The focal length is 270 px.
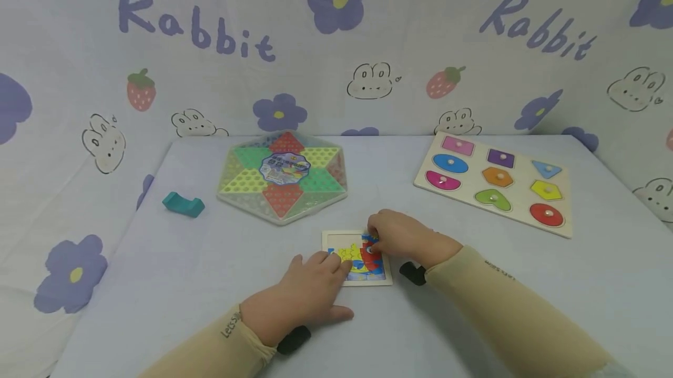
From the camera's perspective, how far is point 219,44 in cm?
49.0

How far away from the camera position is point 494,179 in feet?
1.93

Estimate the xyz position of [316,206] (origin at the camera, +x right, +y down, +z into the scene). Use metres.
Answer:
(-0.027, 0.038, 0.521)

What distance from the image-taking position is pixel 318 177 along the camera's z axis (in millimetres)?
568

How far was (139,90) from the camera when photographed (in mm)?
520

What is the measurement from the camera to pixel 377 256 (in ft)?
1.52

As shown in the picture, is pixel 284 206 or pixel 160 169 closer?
pixel 284 206

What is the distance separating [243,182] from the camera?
0.55 metres

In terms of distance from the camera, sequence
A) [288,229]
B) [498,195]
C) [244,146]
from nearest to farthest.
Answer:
[288,229] < [498,195] < [244,146]

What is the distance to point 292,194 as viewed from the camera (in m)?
0.53

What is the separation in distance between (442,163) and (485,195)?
0.11m

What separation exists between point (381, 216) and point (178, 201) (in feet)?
1.22

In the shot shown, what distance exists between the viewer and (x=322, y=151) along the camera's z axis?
620 mm

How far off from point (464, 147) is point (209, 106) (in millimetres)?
595

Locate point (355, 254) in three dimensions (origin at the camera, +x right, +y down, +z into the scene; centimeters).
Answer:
(4.1, 12.5, 46.3)

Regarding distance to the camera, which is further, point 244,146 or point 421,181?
point 244,146

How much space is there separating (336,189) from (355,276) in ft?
0.62

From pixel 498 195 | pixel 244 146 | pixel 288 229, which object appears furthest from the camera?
pixel 244 146

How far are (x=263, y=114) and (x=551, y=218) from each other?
63.4 centimetres

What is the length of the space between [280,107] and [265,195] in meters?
0.24

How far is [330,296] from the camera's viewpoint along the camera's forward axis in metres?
0.37

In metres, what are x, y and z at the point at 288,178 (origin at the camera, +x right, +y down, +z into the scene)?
(-0.086, -0.021, 0.557)

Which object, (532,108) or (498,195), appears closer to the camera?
(498,195)
